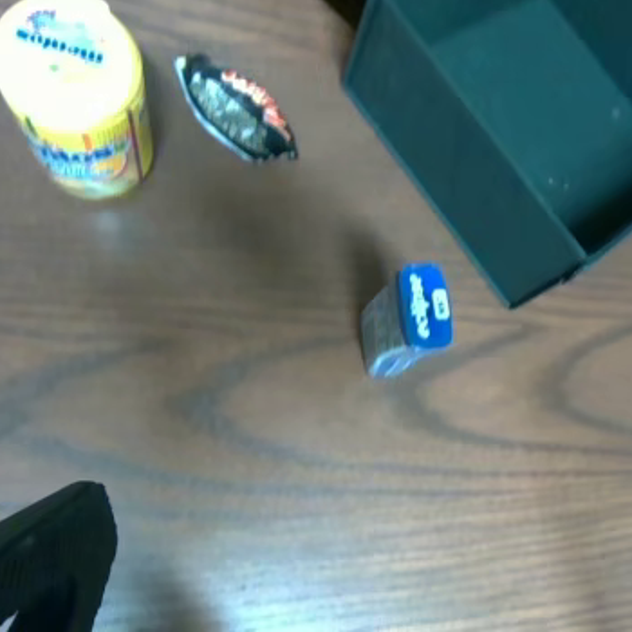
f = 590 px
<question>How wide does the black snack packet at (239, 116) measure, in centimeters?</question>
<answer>3.9</answer>
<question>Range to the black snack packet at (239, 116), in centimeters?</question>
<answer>33.2</answer>
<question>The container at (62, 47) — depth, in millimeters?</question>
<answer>230</answer>
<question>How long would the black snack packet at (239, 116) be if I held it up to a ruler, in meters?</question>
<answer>0.079</answer>
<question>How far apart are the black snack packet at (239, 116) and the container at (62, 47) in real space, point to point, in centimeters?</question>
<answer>11.2</answer>
